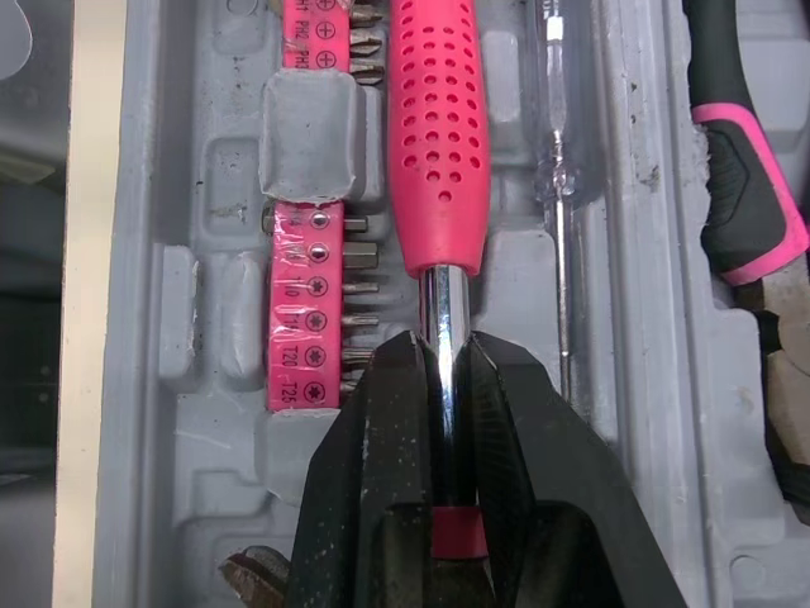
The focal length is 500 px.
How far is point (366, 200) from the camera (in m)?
0.115
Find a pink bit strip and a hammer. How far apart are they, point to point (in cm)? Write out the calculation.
Pink bit strip: at (310, 316), depth ≈ 10.9 cm
Hammer: at (747, 190), depth ≈ 11.4 cm
Gap across the image ≈ 10.5 cm
Depth gap = 11.4 - 10.9 = 0.5 cm
Distance = sqrt(gap across the image^2 + depth gap^2) = sqrt(10.5^2 + 0.5^2) = 10.5 cm
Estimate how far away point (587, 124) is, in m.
0.116
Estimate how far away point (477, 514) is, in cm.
8.5
